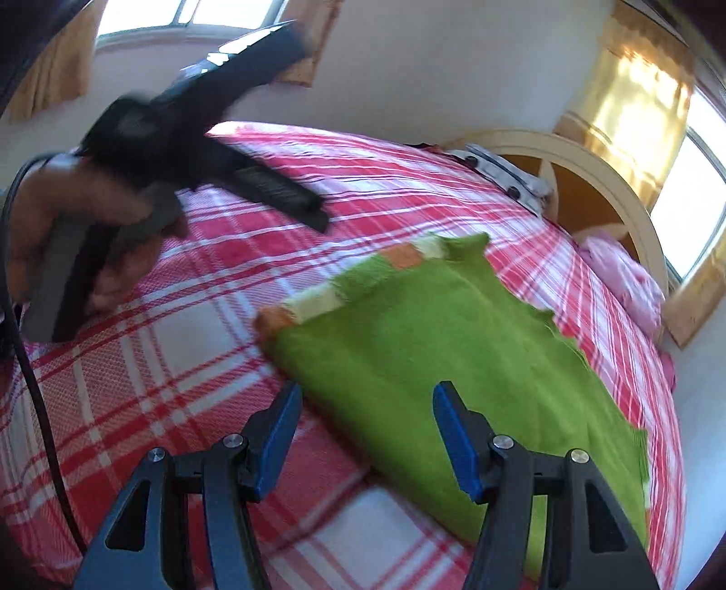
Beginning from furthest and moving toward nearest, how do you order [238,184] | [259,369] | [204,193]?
[204,193], [259,369], [238,184]

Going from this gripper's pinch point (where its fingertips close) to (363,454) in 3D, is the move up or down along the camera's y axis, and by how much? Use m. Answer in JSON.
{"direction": "down", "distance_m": 0.037}

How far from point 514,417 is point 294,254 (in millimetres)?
212

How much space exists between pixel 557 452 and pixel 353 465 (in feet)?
0.47

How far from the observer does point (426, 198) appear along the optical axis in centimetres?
47.0

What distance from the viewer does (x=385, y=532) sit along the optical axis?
0.10 metres

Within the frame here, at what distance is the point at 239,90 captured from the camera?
0.282ft

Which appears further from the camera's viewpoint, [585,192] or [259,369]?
[585,192]

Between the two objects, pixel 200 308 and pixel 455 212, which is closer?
pixel 200 308

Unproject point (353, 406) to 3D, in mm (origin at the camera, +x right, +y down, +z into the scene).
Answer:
(-6, 48, 135)

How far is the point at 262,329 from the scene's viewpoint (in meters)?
0.15

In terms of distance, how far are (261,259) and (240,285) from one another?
1.39 inches

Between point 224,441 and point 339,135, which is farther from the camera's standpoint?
point 339,135

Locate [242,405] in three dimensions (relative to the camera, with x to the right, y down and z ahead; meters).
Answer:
(-0.062, 0.047, 0.126)

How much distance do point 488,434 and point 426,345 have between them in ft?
0.34

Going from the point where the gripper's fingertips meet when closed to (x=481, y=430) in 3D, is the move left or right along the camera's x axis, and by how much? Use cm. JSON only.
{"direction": "right", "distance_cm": 3.7}

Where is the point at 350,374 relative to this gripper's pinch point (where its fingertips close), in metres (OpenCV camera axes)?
(-0.009, -0.003, 0.021)

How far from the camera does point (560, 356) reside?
253 millimetres

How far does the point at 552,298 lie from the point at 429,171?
1.731 ft

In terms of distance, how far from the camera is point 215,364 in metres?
0.13

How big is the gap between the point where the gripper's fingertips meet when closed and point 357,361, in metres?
0.03

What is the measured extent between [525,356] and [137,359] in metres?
0.28

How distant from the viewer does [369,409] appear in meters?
0.14

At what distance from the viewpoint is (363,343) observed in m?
0.17

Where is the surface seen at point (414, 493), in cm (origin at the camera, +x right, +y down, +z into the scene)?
(2.5, 8.9, 11.5)

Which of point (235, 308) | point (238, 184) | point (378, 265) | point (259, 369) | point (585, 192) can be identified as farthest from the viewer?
point (585, 192)

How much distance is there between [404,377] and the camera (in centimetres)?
16.0
